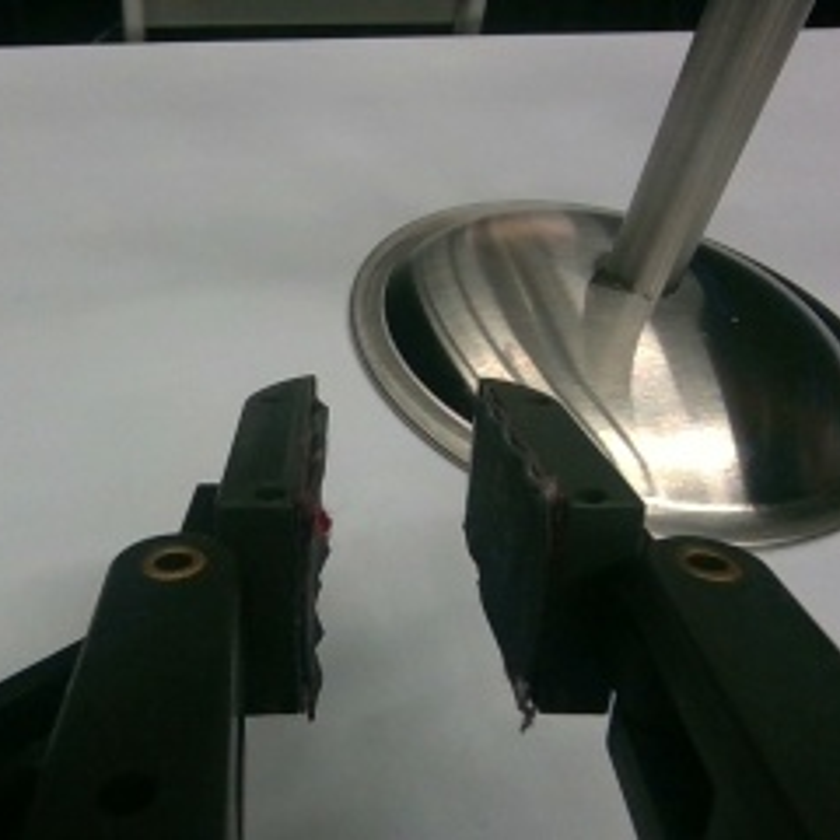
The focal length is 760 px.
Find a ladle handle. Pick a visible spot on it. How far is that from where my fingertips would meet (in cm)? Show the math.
Where the fingertips would meet: pixel (393, 434), depth ≈ 11.2 cm
Ladle handle: pixel (687, 138), depth ≈ 16.4 cm
Ahead = object depth − fingertip depth = 16.4 − 11.2 = 5.2 cm
Right of the fingertips ≈ 6.9 cm
Down from the fingertips ≈ -6.4 cm
Total distance = √(ahead² + right² + down²) = √(5.2² + 6.9² + (-6.4)²) = 10.8 cm
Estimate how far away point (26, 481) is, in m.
0.157
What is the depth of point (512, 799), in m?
0.119
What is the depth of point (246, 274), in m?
0.219
